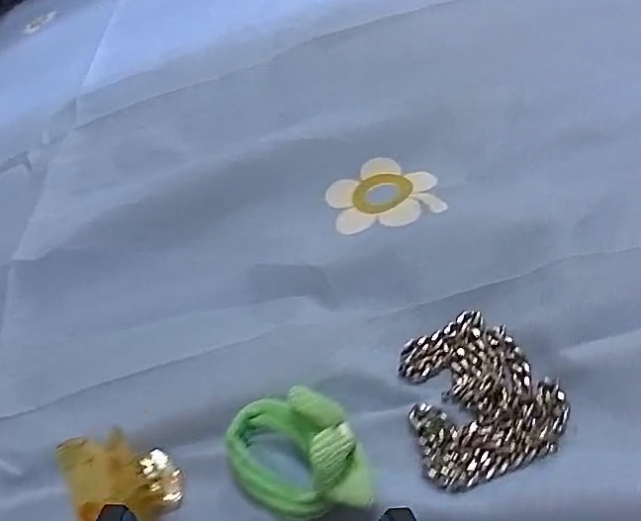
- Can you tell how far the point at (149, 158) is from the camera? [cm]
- Depth: 31.9 cm.
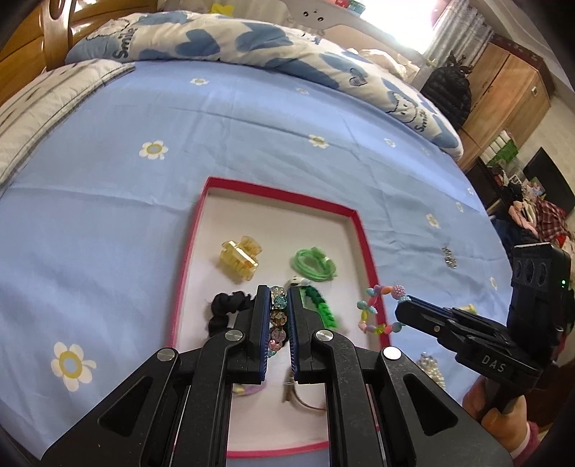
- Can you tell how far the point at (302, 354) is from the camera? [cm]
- Depth: 7.0 cm.
